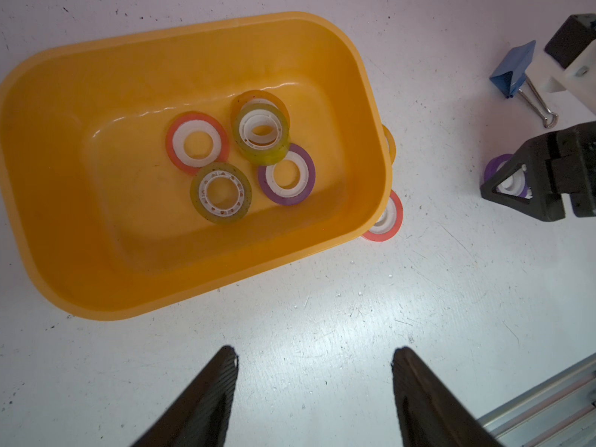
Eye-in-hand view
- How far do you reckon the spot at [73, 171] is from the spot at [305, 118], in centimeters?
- around 19.7 centimeters
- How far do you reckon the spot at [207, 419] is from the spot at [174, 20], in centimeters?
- around 29.4 centimeters
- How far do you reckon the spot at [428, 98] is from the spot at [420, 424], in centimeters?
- around 28.8 centimeters
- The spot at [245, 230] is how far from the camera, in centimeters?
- around 23.7 centimeters
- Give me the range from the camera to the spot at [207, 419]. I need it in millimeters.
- around 75 millimeters
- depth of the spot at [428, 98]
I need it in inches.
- around 10.5 inches
